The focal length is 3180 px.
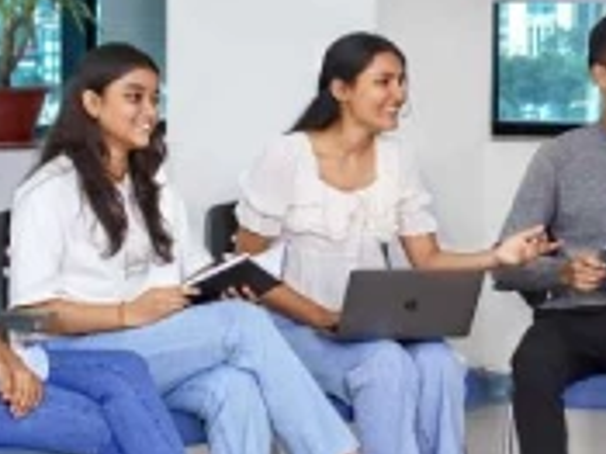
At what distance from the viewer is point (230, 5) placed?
27.2ft

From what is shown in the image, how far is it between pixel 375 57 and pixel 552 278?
61 centimetres

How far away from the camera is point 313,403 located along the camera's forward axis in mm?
6161

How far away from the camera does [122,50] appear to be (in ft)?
20.3

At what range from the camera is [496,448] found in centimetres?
857

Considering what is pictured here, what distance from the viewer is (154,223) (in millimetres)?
6243

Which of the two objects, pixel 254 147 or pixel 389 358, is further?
pixel 254 147

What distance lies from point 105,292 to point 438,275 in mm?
680

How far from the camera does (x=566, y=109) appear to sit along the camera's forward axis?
32.0 ft

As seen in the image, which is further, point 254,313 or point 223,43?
point 223,43

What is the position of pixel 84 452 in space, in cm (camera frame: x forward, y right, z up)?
(574, -39, -40)

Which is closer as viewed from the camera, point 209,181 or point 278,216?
point 278,216

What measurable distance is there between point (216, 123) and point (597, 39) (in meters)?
1.62

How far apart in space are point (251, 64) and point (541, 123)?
169 cm

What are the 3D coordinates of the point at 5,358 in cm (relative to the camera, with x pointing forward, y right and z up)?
(560, -52, -23)

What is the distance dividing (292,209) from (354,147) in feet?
0.62

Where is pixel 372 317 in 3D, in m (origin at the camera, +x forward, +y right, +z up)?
(6.38, 0.14, -0.18)

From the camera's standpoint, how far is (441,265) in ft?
22.3

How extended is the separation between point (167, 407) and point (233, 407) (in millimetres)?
140

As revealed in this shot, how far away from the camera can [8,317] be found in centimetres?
576

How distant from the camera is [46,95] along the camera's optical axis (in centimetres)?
939
